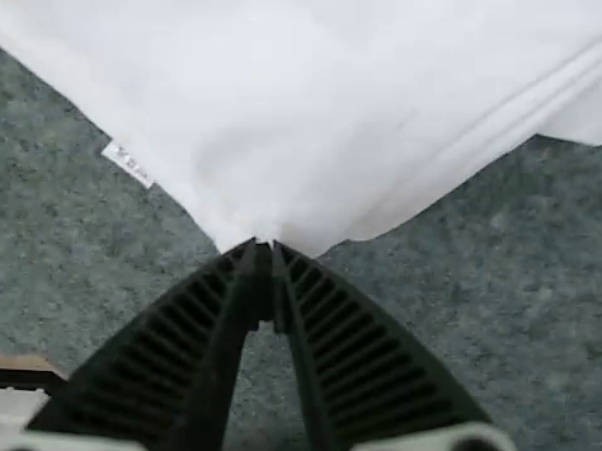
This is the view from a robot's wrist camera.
depth reading for the point at x=490, y=233 ... 0.169 metres
the small label at x=127, y=163 camera distance ... 0.173 metres
the point at x=512, y=27 range from camera ... 0.131 metres
greater camera distance (the point at x=452, y=193, the point at x=222, y=362) ... the point at x=452, y=193
the small label at x=127, y=163 distance from the point at x=512, y=27 ... 0.112 metres
the point at x=188, y=9 or the point at x=522, y=240 in front ... the point at x=188, y=9
the point at x=550, y=239 observed depth ... 0.168 metres
